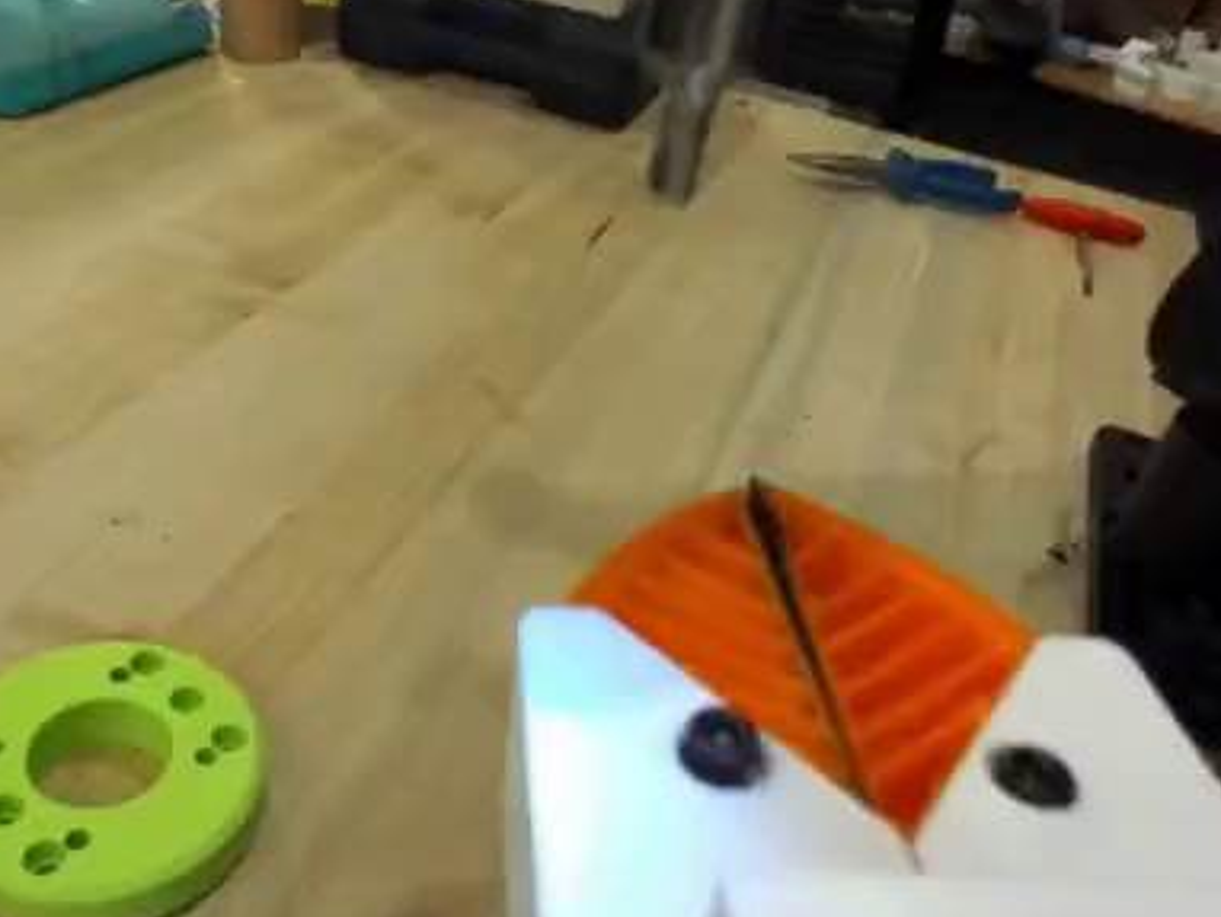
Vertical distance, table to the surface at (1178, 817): 8.5 inches
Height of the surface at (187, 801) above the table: 0.7 inches
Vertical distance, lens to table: 11.0 inches
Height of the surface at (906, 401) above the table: 0.0 inches
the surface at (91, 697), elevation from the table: 0.7 inches
